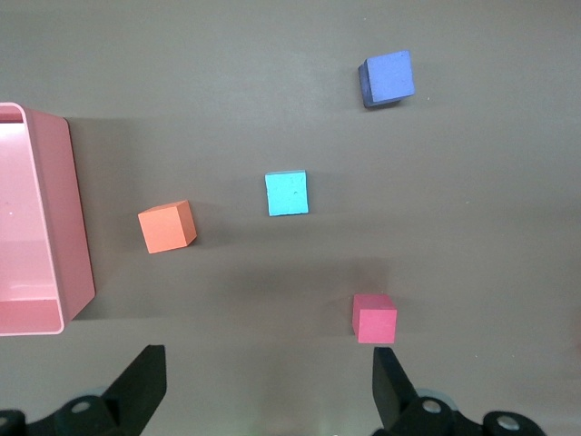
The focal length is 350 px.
fingertips → the blue block @ column 386, row 74:
0.43 meters
the bottom block @ column 374, row 309 approach depth from fingertips:
0.38 meters
end effector lateral offset to the bottom block @ column 374, row 309:
0.14 meters to the right
